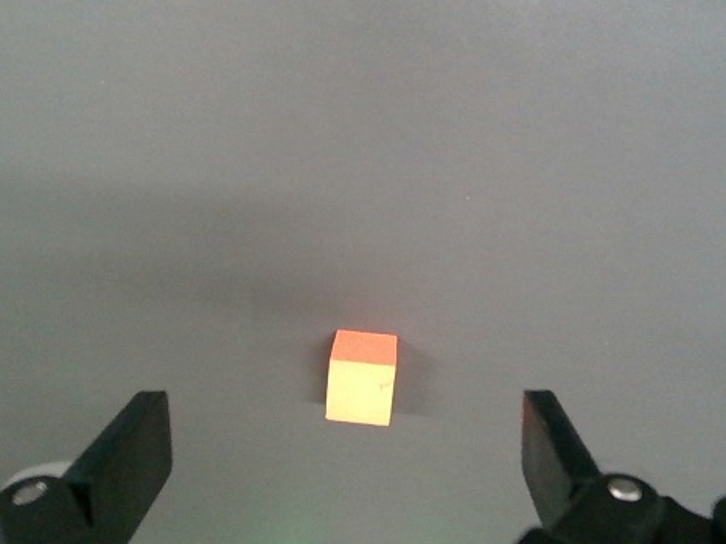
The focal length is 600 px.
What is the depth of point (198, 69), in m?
0.544
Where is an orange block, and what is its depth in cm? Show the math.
Location: (364, 356)
Edges: (357, 421), (366, 333)
Size in the image = sqrt((366 - 357)**2 + (421 - 333)**2) = 88 px
Real size ~ 8.1 cm
Distance from the camera = focal length * real size / size in the image = 600 * 8.1 / 88 = 55.2 cm
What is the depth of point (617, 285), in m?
0.571
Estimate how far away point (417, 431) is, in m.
0.620
